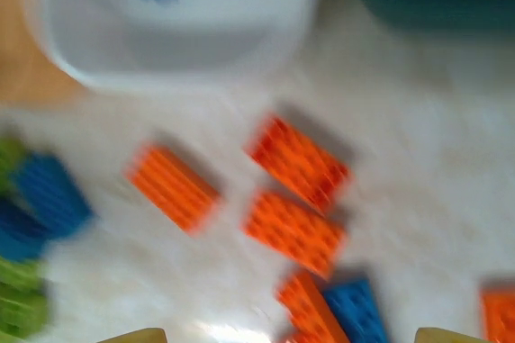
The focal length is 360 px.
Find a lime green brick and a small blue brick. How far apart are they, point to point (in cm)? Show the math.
Lime green brick: pixel (22, 311), depth ≈ 29.0 cm
Small blue brick: pixel (45, 185), depth ≈ 26.8 cm
Gap in the image plane ≈ 10.8 cm
Depth gap = 29.0 - 26.8 = 2.2 cm
Distance = √(gap in the image plane² + depth gap²) = √(10.8² + 2.2²) = 11.0 cm
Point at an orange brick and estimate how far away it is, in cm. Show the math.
Pixel: (286, 154)
Edge pixels: (261, 134), (336, 192)
Size in the image = √((336 - 261)² + (192 - 134)²) = 95 px
Physical size ≈ 6.0 cm
Depth = focal length × physical size / size in the image = 360 × 6.0 / 95 = 22.7 cm
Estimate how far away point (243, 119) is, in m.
0.245
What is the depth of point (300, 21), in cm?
22.7
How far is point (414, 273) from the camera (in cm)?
22.8
